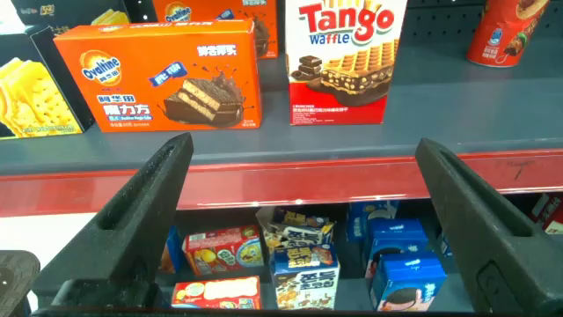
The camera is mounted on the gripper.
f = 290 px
The spot at pixel (545, 187) closer than the spot at pixel (498, 260)?
=> No.
What is the Euclidean distance between the spot at pixel (498, 260) and the spot at pixel (535, 187)? Answer in mm. Number only.
=> 276
If I'm looking through this camera, how far away is the spot at pixel (535, 187)? Answer in mm. Number only.
=> 280
In this picture, how far from the camera is the spot at pixel (457, 189)? Answer in mm. Number only.
=> 98
Any idea how far the spot at pixel (186, 202) is from the spot at pixel (457, 189)? Answer in mm. Number only.
=> 245
From the camera, how far is the spot at pixel (484, 239)? Answer in mm. Number only.
=> 85
Report the point-to-point distance between the spot at pixel (440, 181) and the spot at pixel (545, 187). Answer in mm. Number only.
=> 262
